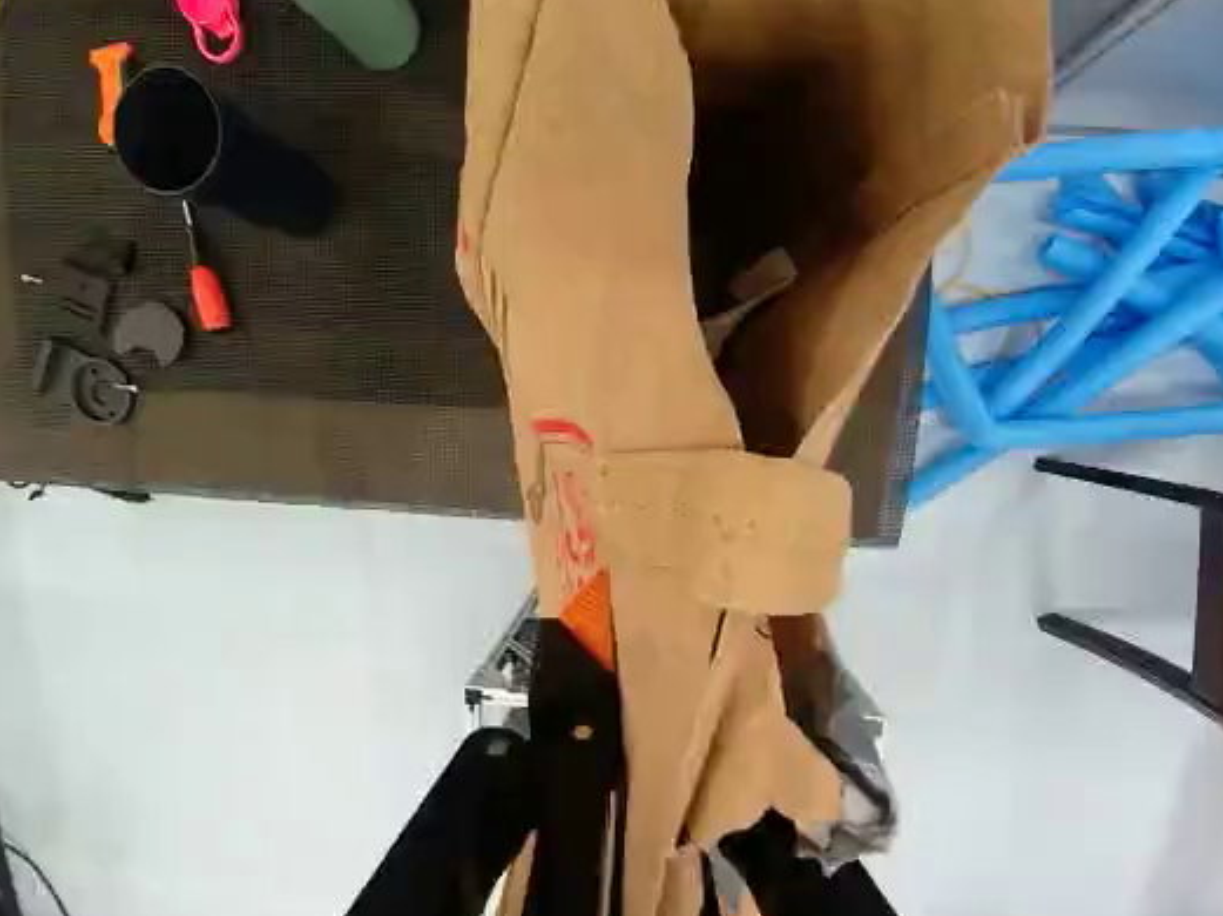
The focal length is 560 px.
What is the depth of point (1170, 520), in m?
1.169
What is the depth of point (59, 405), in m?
0.620
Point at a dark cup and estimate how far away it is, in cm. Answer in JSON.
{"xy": [186, 142], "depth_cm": 45.0}
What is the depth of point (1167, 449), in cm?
114.0
